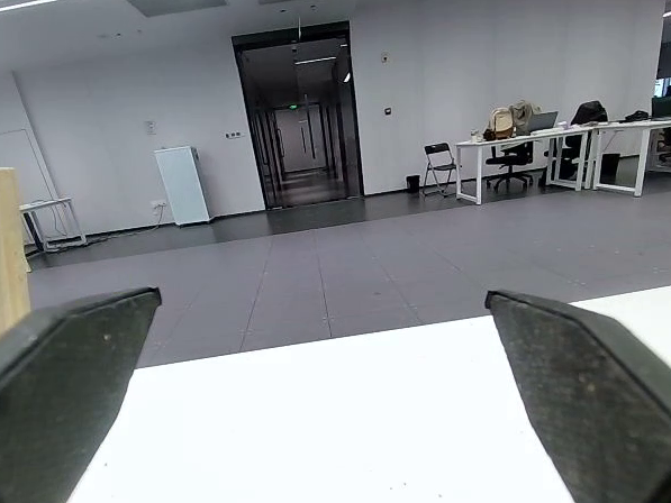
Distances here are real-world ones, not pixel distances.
The distance from the spot at pixel <444, 413> to the spot at pixel <513, 502> is 0.081 meters.
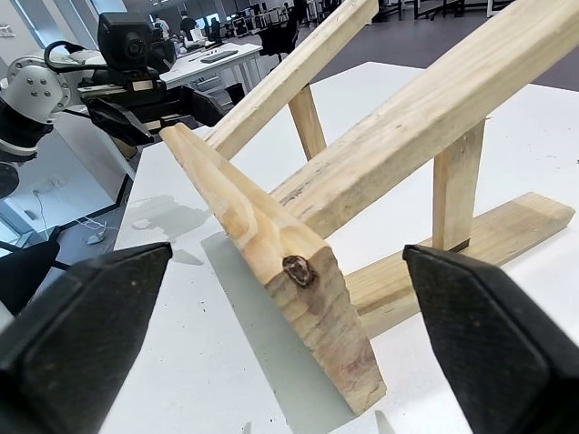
The distance from the spot at pixel <391, 252> to the spot at pixel <195, 368> is 0.187 meters.
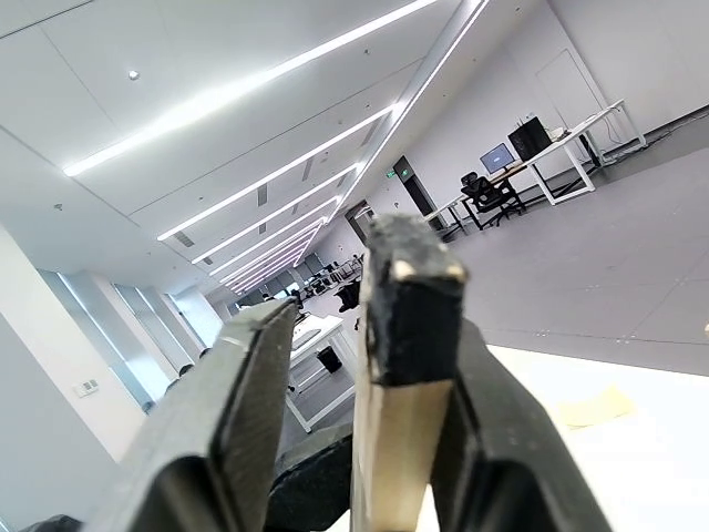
The distance from the spot at pixel <657, 390> to the spot at pixel <63, 65> is 2.747 meters.
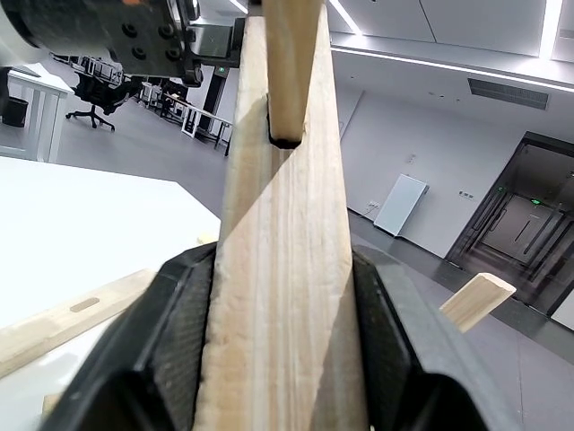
The distance from the spot at pixel <315, 342> to the spot at pixel <149, 301> is 0.044 meters.
